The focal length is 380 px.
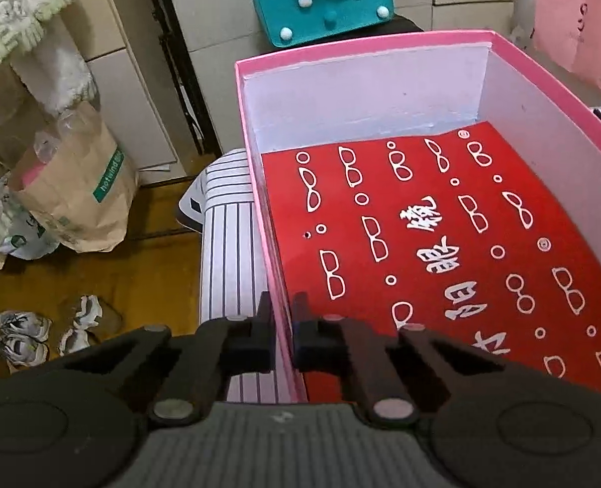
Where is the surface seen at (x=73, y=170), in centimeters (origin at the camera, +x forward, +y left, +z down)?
(77.9, 55.6, -17.1)

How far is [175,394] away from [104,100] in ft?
3.87

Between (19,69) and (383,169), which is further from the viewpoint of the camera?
(19,69)

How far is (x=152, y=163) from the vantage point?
47.75 inches

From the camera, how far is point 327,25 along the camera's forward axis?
2.315 feet

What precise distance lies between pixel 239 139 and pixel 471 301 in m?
0.99

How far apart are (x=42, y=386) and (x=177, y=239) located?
1147 millimetres

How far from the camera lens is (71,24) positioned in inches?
29.63

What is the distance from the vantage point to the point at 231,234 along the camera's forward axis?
10.75 inches

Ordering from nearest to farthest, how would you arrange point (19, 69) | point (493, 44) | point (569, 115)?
point (569, 115), point (493, 44), point (19, 69)

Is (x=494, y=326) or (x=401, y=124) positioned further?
(x=401, y=124)

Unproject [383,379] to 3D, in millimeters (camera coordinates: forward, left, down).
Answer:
(71, -17, 28)

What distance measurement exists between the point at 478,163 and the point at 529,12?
1.09 meters

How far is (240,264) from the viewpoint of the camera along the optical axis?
0.26 metres

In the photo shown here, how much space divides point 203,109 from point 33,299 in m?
0.90

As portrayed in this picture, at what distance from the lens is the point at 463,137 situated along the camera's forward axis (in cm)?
27.8

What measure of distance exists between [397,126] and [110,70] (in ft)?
3.20

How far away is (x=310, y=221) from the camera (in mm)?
246

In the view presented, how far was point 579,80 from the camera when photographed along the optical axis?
69.9 cm

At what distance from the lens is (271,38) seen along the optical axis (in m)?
0.70

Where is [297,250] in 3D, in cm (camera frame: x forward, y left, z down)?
(23.5, 0.2, 0.4)

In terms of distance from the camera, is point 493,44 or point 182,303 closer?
point 493,44

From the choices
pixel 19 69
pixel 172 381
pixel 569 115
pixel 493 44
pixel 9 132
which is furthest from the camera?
pixel 9 132
